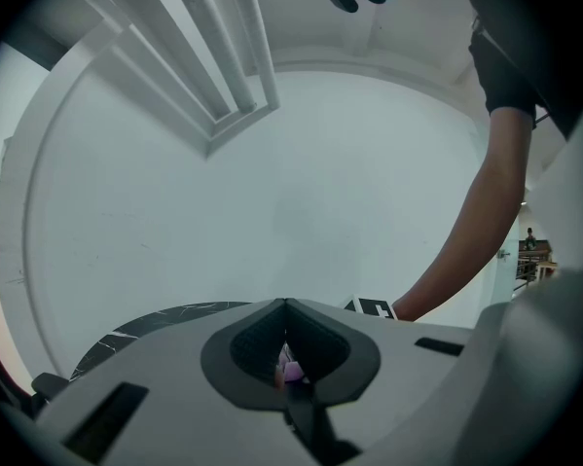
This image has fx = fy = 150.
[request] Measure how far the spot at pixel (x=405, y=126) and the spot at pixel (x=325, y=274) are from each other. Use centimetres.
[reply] around 113.8 cm
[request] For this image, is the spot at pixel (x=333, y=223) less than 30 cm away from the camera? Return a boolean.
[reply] false
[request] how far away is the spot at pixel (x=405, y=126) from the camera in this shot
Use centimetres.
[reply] around 74.0 cm
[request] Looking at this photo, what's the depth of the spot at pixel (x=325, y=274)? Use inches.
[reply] around 31.1 in
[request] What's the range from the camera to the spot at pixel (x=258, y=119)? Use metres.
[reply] around 0.852 m
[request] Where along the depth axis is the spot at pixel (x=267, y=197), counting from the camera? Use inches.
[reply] around 32.9 in
